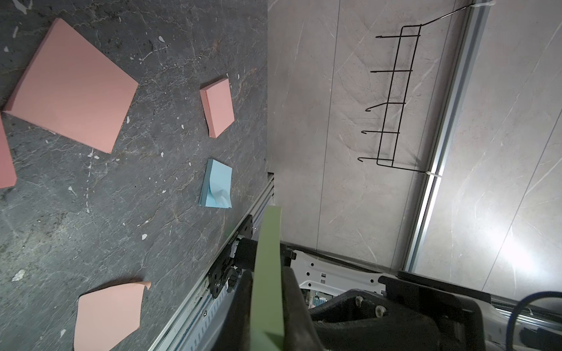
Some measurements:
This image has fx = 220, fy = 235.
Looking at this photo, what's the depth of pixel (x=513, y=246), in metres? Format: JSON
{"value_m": 0.664}

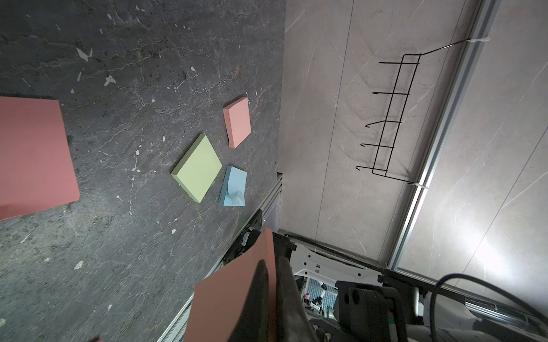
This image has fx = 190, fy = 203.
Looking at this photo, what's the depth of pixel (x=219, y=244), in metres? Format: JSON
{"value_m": 0.425}

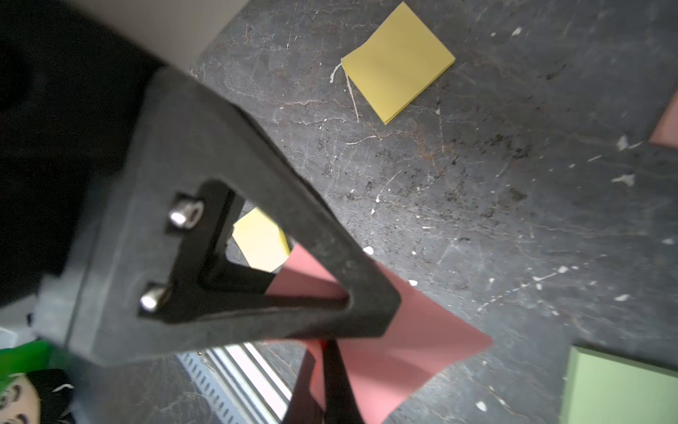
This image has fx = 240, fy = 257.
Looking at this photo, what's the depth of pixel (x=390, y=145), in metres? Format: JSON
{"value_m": 0.242}

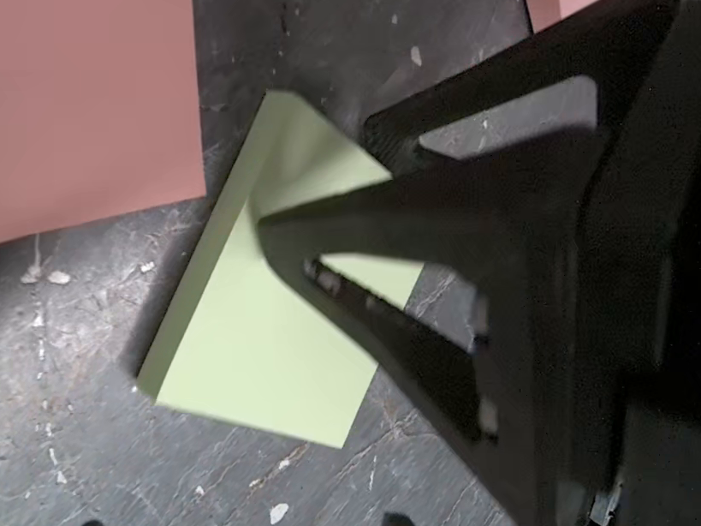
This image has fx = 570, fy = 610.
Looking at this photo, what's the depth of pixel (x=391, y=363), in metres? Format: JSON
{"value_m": 0.117}

